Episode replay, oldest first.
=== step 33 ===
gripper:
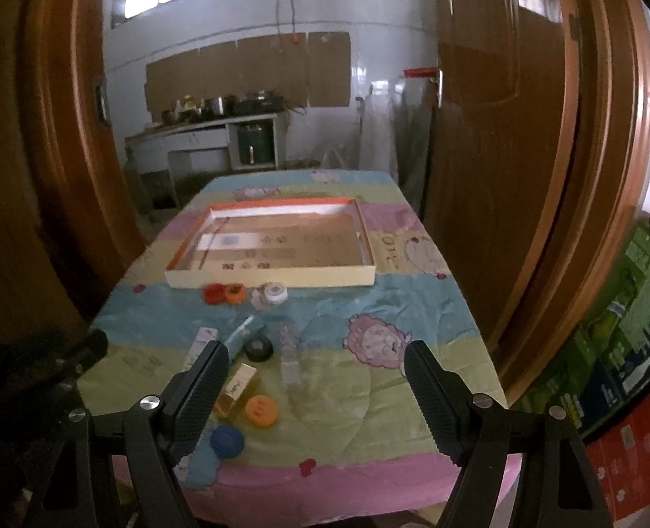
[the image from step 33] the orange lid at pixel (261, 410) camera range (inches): 8.8
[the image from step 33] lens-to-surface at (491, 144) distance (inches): 25.1
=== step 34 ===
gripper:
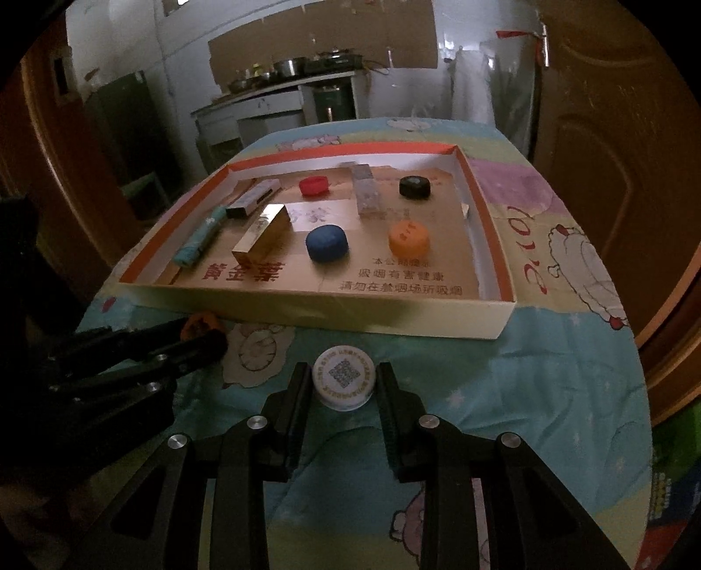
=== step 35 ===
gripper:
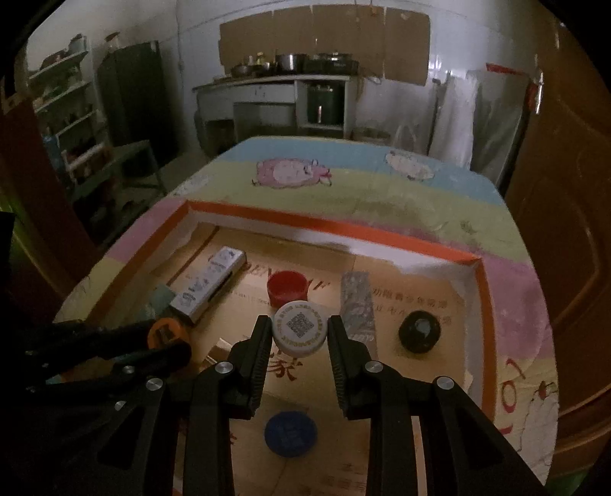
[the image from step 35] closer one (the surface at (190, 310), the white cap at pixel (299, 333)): white cap at pixel (299, 333)
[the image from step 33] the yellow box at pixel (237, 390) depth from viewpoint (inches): 9.2
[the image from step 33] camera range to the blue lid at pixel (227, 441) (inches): 7.6
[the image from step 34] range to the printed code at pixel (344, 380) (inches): 4.6
